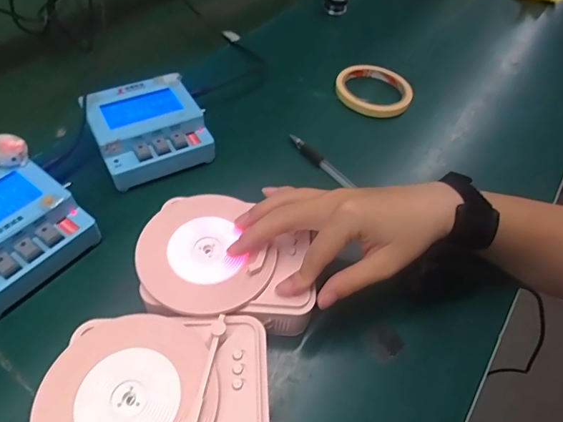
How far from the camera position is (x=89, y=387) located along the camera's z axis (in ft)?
0.785

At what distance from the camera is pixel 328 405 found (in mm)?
289

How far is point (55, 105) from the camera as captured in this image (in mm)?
577

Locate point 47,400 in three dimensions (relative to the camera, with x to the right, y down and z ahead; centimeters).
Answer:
(-13.3, 10.8, 23.1)

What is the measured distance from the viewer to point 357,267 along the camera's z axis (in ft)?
0.920

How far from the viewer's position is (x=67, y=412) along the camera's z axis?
22.9 centimetres

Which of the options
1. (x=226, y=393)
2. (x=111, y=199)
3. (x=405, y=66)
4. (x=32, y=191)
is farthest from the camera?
(x=405, y=66)

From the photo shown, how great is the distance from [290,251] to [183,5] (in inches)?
16.35

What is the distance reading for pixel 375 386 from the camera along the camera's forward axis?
0.300 m

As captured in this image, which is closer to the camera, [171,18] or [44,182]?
[44,182]

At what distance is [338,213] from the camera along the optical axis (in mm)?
270

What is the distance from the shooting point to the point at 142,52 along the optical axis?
0.582m

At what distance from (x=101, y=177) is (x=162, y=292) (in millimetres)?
155

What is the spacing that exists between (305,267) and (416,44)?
0.743 metres

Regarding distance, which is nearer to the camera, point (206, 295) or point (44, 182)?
point (206, 295)

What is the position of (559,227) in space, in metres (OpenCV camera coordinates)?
(0.238, 0.014, 0.346)

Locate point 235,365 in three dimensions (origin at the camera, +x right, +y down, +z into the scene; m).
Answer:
(-0.030, 0.099, 0.259)

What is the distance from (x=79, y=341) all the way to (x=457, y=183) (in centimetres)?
29.2

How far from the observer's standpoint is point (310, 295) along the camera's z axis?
293 mm

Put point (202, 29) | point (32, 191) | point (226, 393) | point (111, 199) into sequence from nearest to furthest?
1. point (226, 393)
2. point (32, 191)
3. point (111, 199)
4. point (202, 29)

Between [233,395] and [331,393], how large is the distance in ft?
0.271

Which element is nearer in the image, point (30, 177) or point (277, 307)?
point (277, 307)

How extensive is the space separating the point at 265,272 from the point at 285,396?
90 millimetres
